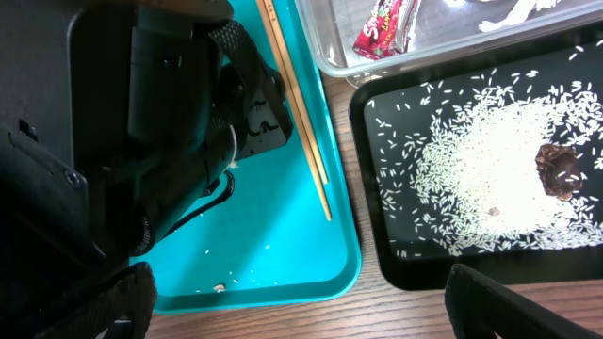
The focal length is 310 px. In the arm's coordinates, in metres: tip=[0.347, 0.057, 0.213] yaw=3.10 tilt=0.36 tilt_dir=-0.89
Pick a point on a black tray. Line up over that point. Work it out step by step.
Black tray: at (518, 266)
Where the gripper would land: (352, 169)
Gap right in the picture ≈ 0.148 m
Gap up in the picture ≈ -0.079 m
Picture right, in the arm's axes = (cos(yaw), sin(yaw)) = (cos(3.10), sin(3.10)) = (-0.999, 0.042)
Picture up, in the arm's axes = (-sin(yaw), cos(yaw)) = (-0.042, -0.999)
Move = gap right · picture right + gap up · picture up = 0.148 · (-0.999, 0.042) + (-0.079) · (-0.042, -0.999) = (-0.145, 0.085) m
Target = tip + move = (0.347, 0.057) + (-0.145, 0.085) = (0.202, 0.142) m
Distance to move = √((-0.145)² + 0.085²) = 0.168 m
Lined up before moving (within 0.02 m)? 0.168 ≥ 0.02, so no
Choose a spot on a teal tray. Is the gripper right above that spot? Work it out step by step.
Teal tray: at (287, 252)
Where the gripper would land: (352, 169)
Gap right in the picture ≈ -0.067 m
Gap up in the picture ≈ -0.095 m
Picture right, in the arm's axes = (cos(yaw), sin(yaw)) = (cos(3.10), sin(3.10)) = (-0.999, 0.042)
Picture up, in the arm's axes = (-sin(yaw), cos(yaw)) = (-0.042, -0.999)
Move = gap right · picture right + gap up · picture up = -0.067 · (-0.999, 0.042) + (-0.095) · (-0.042, -0.999) = (0.071, 0.092) m
Target = tip + move = (0.347, 0.057) + (0.071, 0.092) = (0.418, 0.149) m
Distance to move = √(0.071² + 0.092²) = 0.116 m
Lined up (within 0.02 m)? 0.116 ≥ 0.02, so no
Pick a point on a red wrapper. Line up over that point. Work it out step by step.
Red wrapper: at (378, 45)
Where the gripper would land: (352, 169)
Gap right in the picture ≈ 0.019 m
Gap up in the picture ≈ 0.112 m
Picture right, in the arm's axes = (cos(yaw), sin(yaw)) = (cos(3.10), sin(3.10)) = (-0.999, 0.042)
Picture up, in the arm's axes = (-sin(yaw), cos(yaw)) = (-0.042, -0.999)
Move = gap right · picture right + gap up · picture up = 0.019 · (-0.999, 0.042) + 0.112 · (-0.042, -0.999) = (-0.024, -0.111) m
Target = tip + move = (0.347, 0.057) + (-0.024, -0.111) = (0.323, -0.054) m
Distance to move = √((-0.024)² + (-0.111)²) = 0.114 m
Lined up before moving (within 0.02 m)? 0.114 ≥ 0.02, so no
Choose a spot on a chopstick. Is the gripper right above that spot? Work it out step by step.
Chopstick: at (270, 22)
Where the gripper would land: (352, 169)
Gap right in the picture ≈ -0.083 m
Gap up in the picture ≈ 0.143 m
Picture right, in the arm's axes = (cos(yaw), sin(yaw)) = (cos(3.10), sin(3.10)) = (-0.999, 0.042)
Picture up, in the arm's axes = (-sin(yaw), cos(yaw)) = (-0.042, -0.999)
Move = gap right · picture right + gap up · picture up = -0.083 · (-0.999, 0.042) + 0.143 · (-0.042, -0.999) = (0.077, -0.146) m
Target = tip + move = (0.347, 0.057) + (0.077, -0.146) = (0.424, -0.089) m
Distance to move = √(0.077² + (-0.146)²) = 0.165 m
Lined up (within 0.02 m)? 0.165 ≥ 0.02, so no
